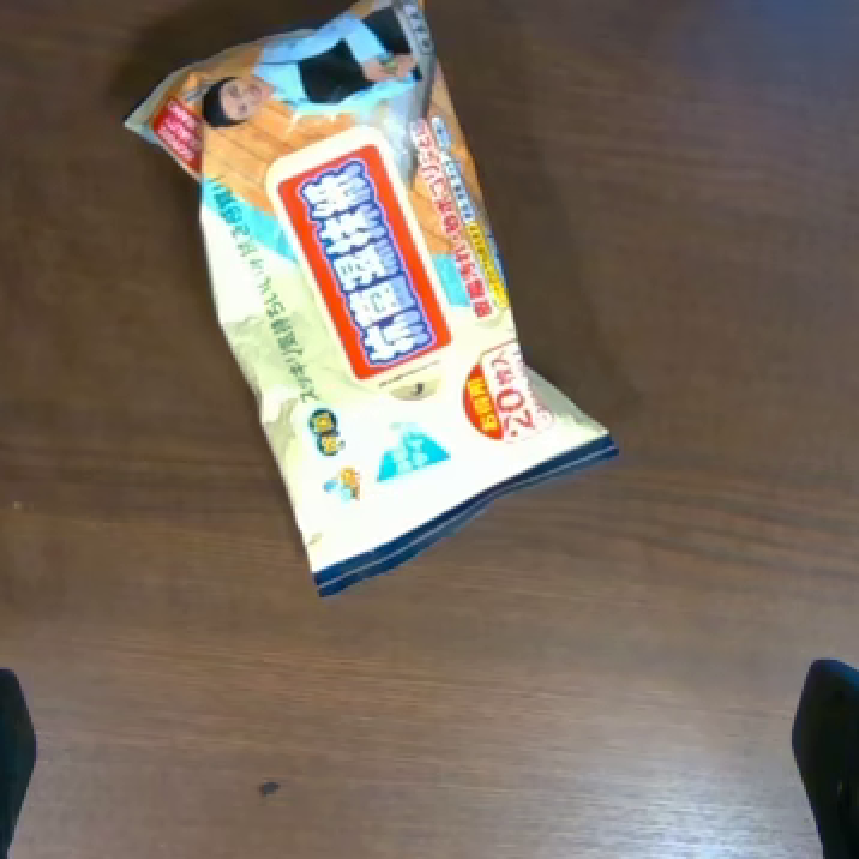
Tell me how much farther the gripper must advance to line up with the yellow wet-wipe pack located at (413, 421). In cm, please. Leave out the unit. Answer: 21.8
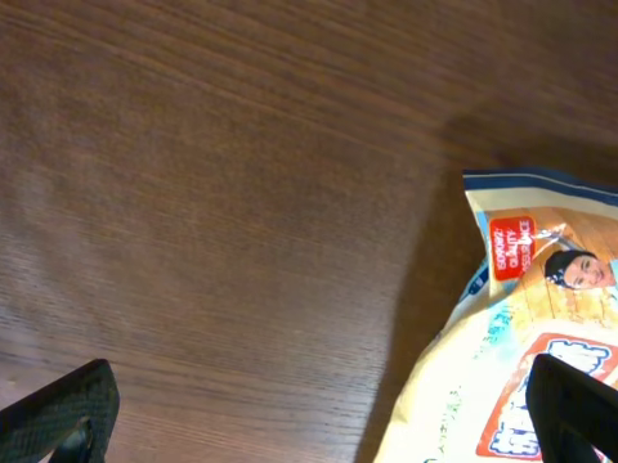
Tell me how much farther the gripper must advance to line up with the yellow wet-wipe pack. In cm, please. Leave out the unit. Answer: 7.4
